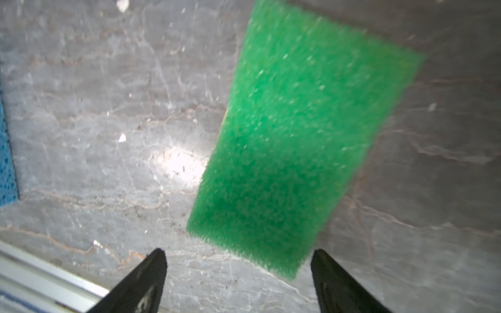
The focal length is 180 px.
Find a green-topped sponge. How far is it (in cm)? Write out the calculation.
Pixel: (298, 141)
Edges: (226, 114), (357, 168)
Size in the image = sqrt((357 - 226)^2 + (168 - 114)^2) = 142 px
Real size ≈ 7.9 cm
Distance = focal length * real size / size in the image = 180 * 7.9 / 142 = 10.0 cm
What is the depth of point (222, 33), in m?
0.093
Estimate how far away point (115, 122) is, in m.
0.116
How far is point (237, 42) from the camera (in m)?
0.093
